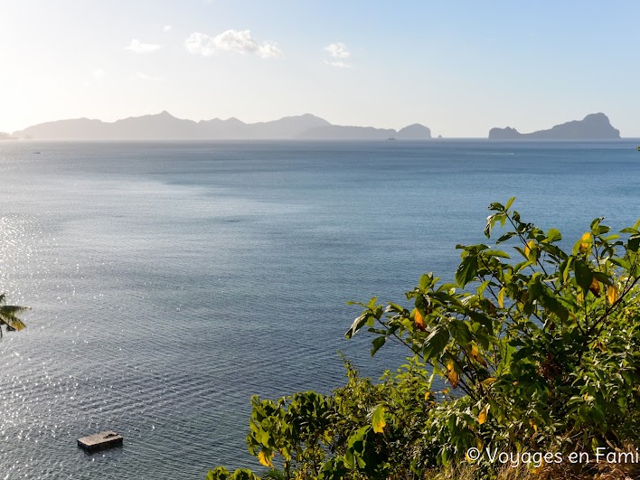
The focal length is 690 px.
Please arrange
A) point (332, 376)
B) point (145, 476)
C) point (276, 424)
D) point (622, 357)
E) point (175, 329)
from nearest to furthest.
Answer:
point (622, 357)
point (276, 424)
point (145, 476)
point (332, 376)
point (175, 329)

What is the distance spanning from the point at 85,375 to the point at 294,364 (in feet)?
64.6

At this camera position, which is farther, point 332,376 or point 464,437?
point 332,376

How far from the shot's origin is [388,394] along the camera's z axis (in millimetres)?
12009

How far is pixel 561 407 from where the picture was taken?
24.4 feet

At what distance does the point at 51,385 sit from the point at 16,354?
9.97m

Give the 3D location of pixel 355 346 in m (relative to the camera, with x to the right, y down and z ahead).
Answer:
(3.59, 10.73, 69.43)

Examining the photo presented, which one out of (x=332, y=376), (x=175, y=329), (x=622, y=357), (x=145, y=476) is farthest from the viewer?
(x=175, y=329)

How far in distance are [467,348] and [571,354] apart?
4.74 ft

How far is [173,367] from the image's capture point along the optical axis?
66319mm

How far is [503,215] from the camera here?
25.1 ft

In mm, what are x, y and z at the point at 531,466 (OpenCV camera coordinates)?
(2322, 2487, 7593)

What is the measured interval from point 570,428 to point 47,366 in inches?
2628

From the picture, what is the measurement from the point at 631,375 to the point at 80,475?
162 ft

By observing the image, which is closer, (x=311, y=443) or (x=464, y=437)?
(x=464, y=437)

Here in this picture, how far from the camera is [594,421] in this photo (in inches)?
284

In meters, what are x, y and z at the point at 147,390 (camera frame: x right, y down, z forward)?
(-15.37, 13.48, 61.40)

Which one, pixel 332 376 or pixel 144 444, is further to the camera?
pixel 332 376

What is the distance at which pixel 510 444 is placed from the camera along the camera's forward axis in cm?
839

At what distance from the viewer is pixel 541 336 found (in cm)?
747

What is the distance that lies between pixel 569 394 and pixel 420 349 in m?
1.57

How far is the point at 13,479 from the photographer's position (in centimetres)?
4847

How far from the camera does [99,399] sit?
60.2 meters
